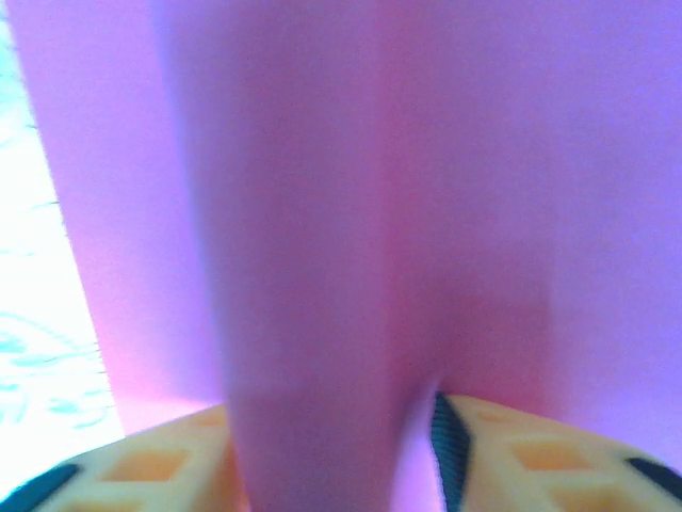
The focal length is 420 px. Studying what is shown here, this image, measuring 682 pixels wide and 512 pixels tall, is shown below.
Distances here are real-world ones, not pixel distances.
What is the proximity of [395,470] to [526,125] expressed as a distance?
0.08 m

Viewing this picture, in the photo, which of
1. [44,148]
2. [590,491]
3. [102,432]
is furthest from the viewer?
[102,432]

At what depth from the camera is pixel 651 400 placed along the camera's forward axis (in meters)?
0.09

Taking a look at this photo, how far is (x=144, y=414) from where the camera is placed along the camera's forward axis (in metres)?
0.10

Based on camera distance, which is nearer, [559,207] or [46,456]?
[559,207]

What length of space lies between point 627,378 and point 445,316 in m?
0.04

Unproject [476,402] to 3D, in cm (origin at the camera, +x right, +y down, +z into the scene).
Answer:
(2.7, 2.9, 8.3)

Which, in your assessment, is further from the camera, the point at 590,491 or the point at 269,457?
the point at 269,457

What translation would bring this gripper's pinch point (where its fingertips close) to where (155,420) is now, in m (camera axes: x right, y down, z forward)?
(-0.048, 0.005, 0.009)

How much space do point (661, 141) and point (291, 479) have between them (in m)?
0.09

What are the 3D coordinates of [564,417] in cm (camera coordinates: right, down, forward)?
(4.8, 3.6, 9.1)

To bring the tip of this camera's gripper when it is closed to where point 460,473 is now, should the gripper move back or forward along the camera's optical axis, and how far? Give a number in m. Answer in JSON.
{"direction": "back", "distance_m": 0.021}

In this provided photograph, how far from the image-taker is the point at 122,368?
0.319ft

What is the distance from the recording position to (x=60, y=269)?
3.63 inches

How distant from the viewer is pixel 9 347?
0.335 feet

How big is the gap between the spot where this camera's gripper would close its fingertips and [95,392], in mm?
65

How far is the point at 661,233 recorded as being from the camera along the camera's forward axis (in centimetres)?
7.4

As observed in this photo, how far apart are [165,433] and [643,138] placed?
96mm

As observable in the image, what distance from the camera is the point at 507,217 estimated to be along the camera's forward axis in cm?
7.5

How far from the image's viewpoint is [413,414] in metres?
0.09

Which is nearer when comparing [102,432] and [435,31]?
[435,31]

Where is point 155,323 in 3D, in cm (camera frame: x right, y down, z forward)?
(-4.1, 1.5, 9.1)

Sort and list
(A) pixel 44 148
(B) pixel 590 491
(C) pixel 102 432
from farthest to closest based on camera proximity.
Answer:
1. (C) pixel 102 432
2. (A) pixel 44 148
3. (B) pixel 590 491

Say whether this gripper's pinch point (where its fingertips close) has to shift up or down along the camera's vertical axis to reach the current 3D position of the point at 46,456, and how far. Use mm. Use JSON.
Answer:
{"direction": "down", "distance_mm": 20}

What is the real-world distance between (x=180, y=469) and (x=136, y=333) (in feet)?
0.13

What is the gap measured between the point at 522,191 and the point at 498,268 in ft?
0.05

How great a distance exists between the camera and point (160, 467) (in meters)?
0.07
